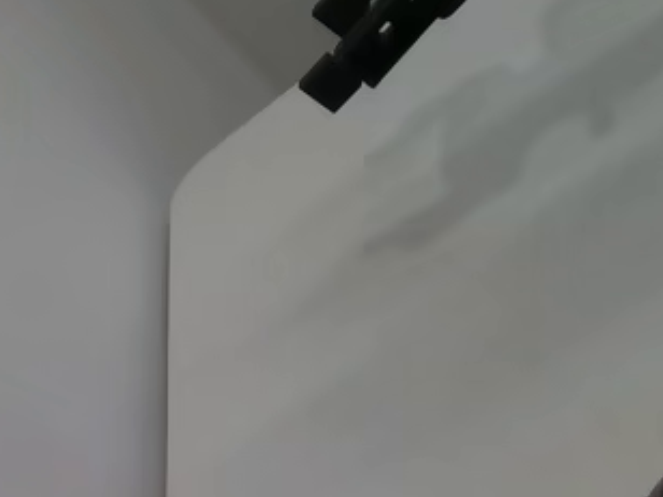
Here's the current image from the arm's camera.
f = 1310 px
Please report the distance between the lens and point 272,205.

67.6cm

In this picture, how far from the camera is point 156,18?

91.4cm

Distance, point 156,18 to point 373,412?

46.8cm

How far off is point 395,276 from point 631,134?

11.8cm

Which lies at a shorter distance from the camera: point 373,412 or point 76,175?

point 373,412

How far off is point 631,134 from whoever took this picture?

51.5cm

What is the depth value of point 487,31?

62.6cm

